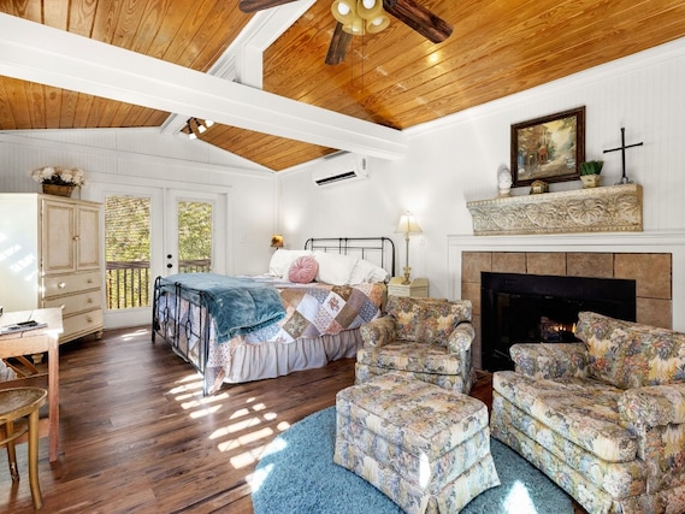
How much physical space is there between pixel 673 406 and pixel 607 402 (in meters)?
0.31

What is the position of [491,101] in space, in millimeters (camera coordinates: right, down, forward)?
(1371, -1425, 3322)

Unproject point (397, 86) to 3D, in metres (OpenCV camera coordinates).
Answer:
(0.52, -1.60, 3.39)

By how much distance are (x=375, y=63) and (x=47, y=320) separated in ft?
10.1

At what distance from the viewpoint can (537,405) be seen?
183 cm

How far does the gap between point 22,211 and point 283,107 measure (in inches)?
118

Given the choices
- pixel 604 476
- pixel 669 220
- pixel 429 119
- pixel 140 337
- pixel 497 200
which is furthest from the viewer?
pixel 140 337

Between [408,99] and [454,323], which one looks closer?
[454,323]

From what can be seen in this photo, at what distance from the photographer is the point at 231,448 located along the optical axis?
7.13 ft

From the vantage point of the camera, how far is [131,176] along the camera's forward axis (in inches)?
205

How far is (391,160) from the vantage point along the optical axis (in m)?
4.40

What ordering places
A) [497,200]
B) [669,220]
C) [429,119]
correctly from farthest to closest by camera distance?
[429,119] > [497,200] > [669,220]

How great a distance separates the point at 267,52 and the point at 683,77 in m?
3.13

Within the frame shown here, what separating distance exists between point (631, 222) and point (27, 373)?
4437 mm

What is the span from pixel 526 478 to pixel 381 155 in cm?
318

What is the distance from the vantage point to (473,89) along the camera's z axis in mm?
3199

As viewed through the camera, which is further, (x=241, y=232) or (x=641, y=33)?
(x=241, y=232)

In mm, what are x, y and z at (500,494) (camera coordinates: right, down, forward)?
(753, 1131, 1727)

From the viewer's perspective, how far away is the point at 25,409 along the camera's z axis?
5.33 ft

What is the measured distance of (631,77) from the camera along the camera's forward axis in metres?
2.60

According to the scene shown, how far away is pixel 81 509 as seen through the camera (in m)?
1.67

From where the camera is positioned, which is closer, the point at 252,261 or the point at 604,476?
the point at 604,476

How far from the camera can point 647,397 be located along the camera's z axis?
151cm
